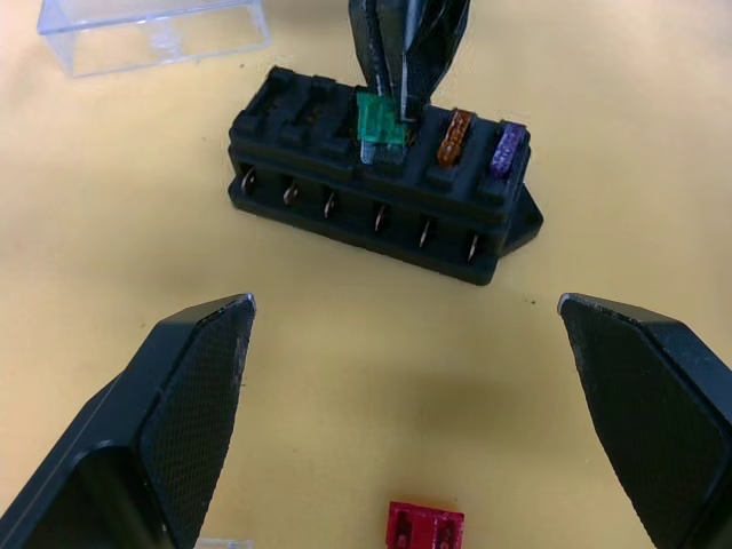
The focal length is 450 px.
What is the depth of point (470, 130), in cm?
13.4
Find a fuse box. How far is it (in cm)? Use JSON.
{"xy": [382, 183], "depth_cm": 13.0}
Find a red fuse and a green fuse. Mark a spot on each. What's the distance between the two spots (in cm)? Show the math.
Red fuse: at (426, 528), depth: about 10.7 cm
Green fuse: at (378, 120), depth: about 12.4 cm
Gap across the image: about 10.4 cm
Depth gap = 12.4 - 10.7 = 1.7 cm
Total distance = sqrt(gap across the image^2 + depth gap^2) = sqrt(10.4^2 + 1.7^2) = 10.5 cm
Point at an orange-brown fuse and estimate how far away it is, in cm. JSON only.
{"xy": [454, 135], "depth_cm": 12.9}
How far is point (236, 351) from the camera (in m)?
0.091
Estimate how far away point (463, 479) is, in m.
0.114
